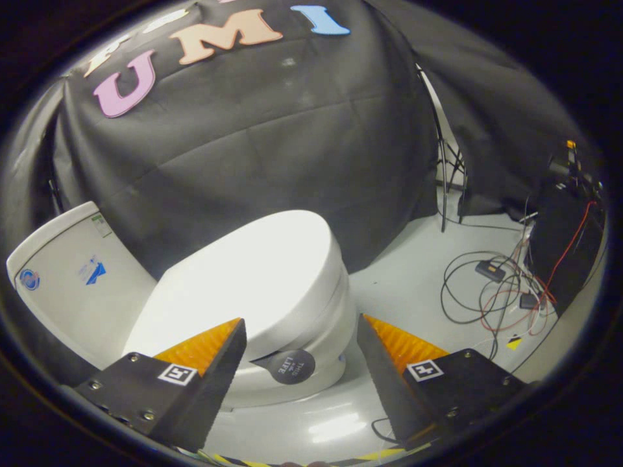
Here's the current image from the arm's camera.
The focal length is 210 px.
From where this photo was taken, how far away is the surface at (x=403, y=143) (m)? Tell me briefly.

The surface at (x=403, y=143) sits 0.668m from the camera.

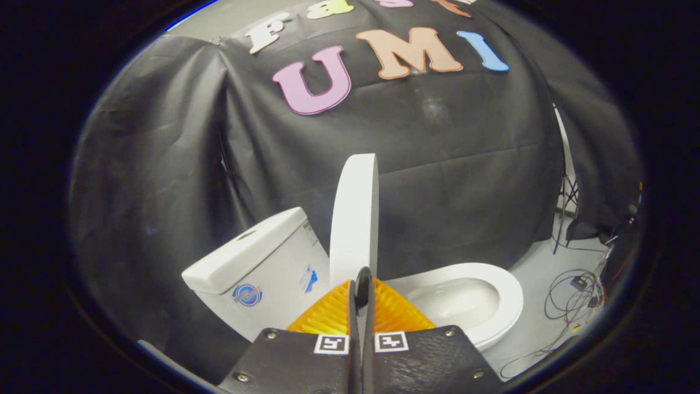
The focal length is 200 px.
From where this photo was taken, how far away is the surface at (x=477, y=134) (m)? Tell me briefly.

The surface at (x=477, y=134) sits 0.563m from the camera.

